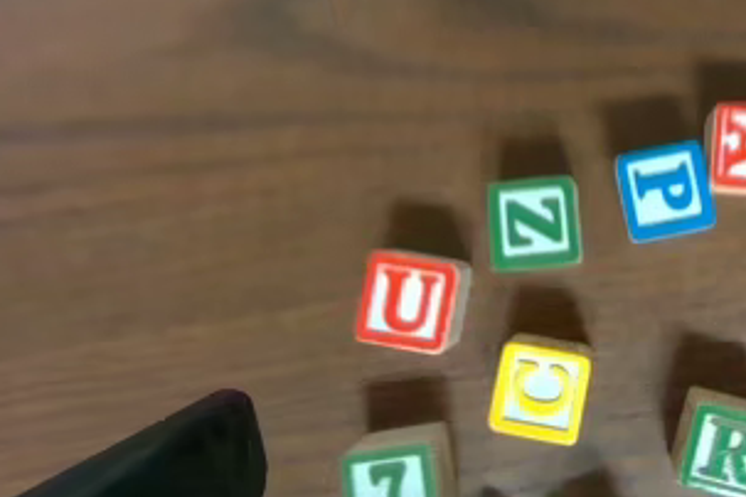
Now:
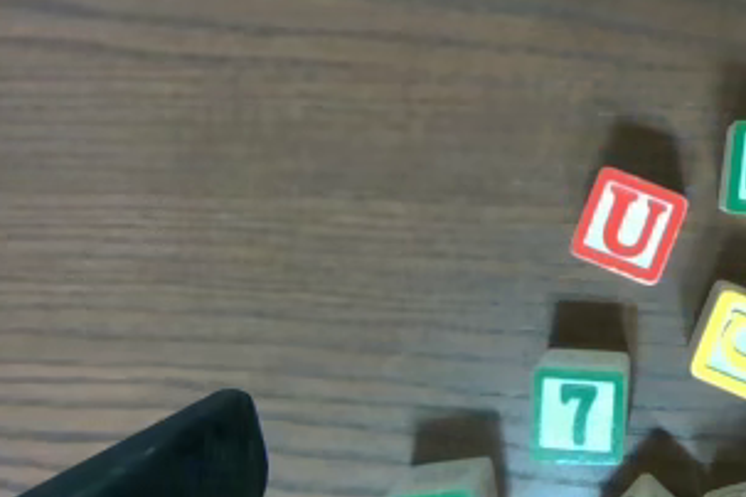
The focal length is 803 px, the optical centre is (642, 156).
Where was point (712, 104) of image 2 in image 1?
[479, 171]
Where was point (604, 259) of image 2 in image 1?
[388, 338]
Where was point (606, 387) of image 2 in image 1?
[413, 460]
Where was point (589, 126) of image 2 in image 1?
[368, 216]
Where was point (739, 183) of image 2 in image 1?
[502, 241]
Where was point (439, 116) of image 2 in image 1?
[223, 235]
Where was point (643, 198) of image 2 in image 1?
[415, 273]
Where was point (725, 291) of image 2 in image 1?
[509, 344]
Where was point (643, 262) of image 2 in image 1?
[427, 333]
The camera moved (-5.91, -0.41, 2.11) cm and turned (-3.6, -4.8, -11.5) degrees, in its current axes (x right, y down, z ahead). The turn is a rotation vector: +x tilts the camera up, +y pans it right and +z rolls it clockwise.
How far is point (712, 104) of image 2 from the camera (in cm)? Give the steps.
Same point in image 1: (479, 171)
Lens distortion: small
Without the rotation = (479, 171) rotated by (3.6, 4.8, 11.5) degrees = (553, 95)
Shift in x = 553 - 712 = -159 px
Pixels from centre = 553 - 642 = -89 px
Depth = (focal length * move right - pixels from centre * move ahead) / shift = (803 * (-5.91) - (-89) * 2.11) / (-159) = (-4745.73 - (-187.79)) / (-159) = -4557.94 / (-159) = 28.7 cm
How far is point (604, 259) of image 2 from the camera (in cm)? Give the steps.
Same point in image 1: (388, 338)
Lens distortion: small
Without the rotation = (388, 338) rotated by (3.6, 4.8, 11.5) degrees = (437, 237)
Shift in x = 437 - 604 = -167 px
Pixels from centre = 437 - 642 = -205 px
Depth = (focal length * move right - pixels from centre * move ahead) / shift = (803 * (-5.91) - (-205) * 2.11) / (-167) = (-4745.73 - (-432.55)) / (-167) = -4313.18 / (-167) = 25.8 cm
